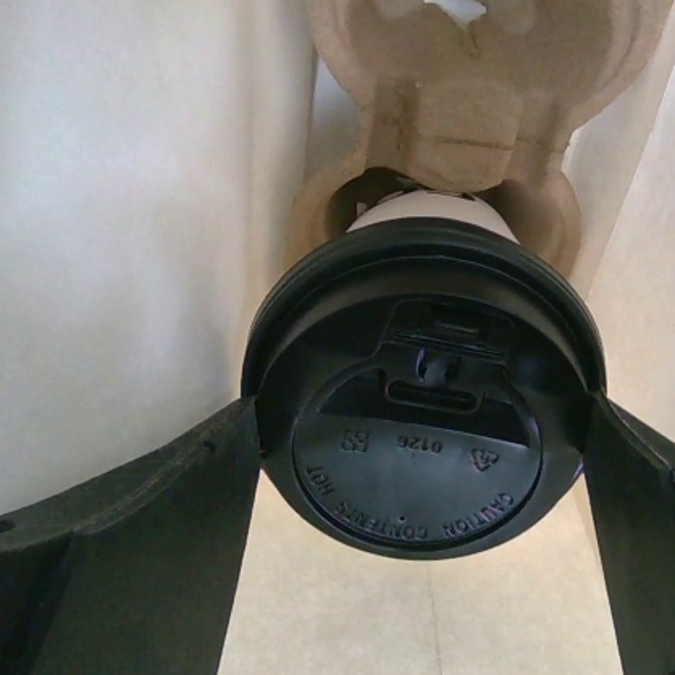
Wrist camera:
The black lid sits 0.020m from the gripper's fingertips.
